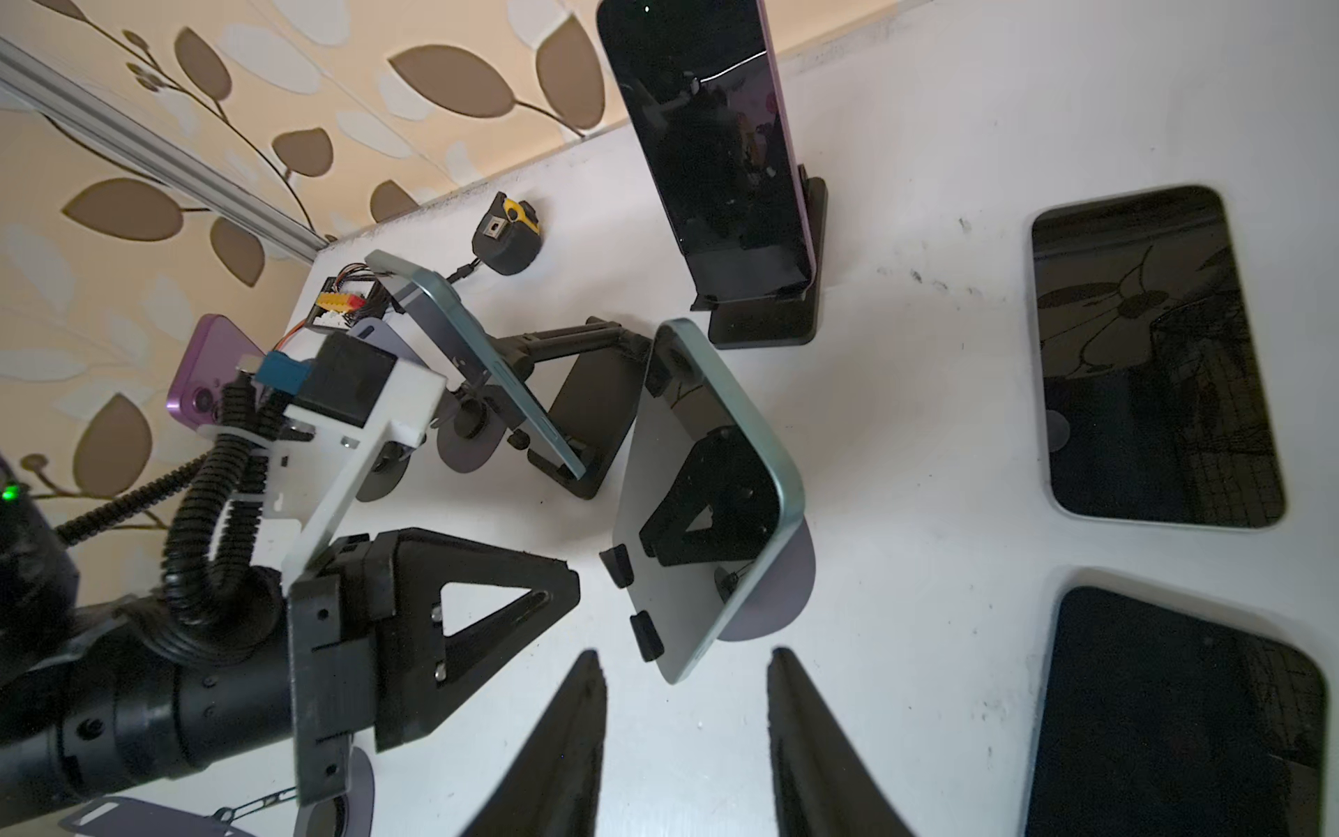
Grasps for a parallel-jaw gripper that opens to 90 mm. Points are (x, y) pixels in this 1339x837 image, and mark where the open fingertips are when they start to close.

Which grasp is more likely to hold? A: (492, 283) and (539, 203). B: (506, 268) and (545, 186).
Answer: A

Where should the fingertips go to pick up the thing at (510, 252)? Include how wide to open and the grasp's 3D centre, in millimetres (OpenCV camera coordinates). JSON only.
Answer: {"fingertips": [[487, 280], [545, 204]], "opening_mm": 88, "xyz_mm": [-164, -147, 451]}

